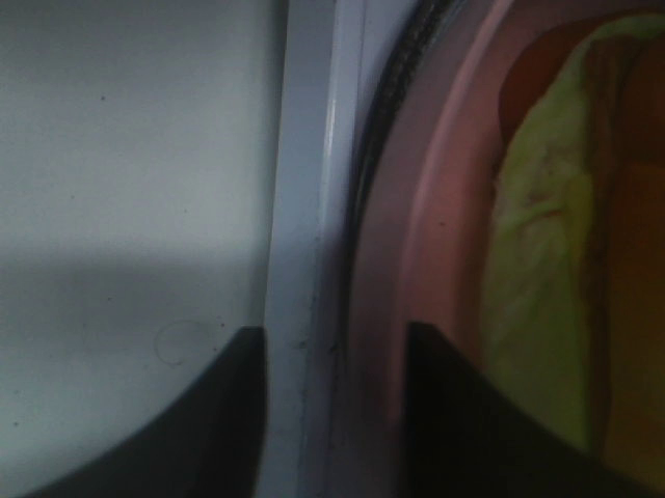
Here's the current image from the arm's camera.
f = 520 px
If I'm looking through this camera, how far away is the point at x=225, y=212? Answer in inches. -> It's about 6.4 inches away.
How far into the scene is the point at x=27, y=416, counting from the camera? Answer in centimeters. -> It's 13.7 centimeters away.
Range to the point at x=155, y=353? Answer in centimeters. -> I'd say 15.3 centimeters.
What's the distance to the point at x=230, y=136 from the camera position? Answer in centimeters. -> Roughly 16.2 centimeters from the viewpoint.
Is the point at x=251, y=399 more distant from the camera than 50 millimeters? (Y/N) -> Y
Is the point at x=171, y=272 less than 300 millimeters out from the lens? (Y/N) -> Y
